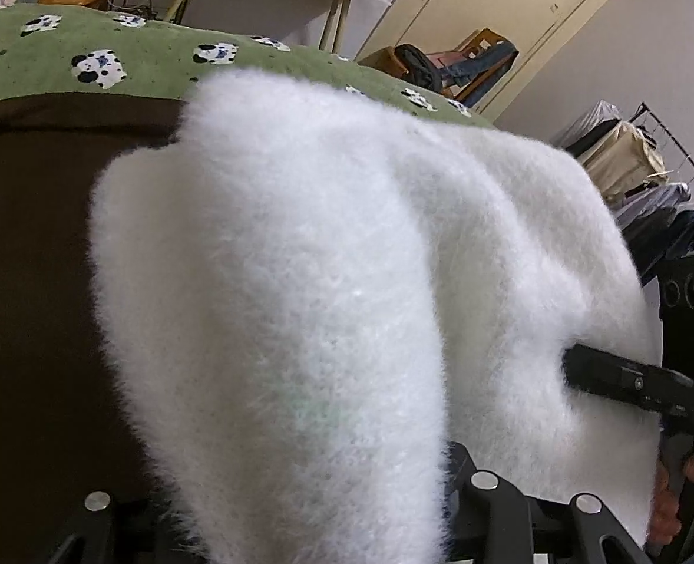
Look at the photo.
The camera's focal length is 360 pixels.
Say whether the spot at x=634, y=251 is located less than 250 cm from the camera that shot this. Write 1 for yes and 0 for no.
1
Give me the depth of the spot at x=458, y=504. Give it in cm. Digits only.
7.0
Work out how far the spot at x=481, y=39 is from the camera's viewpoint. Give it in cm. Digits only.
166.1
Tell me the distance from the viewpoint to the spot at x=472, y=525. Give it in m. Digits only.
0.063
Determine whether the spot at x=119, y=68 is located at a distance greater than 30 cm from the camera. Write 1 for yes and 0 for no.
1
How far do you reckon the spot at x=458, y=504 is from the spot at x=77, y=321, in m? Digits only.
0.444
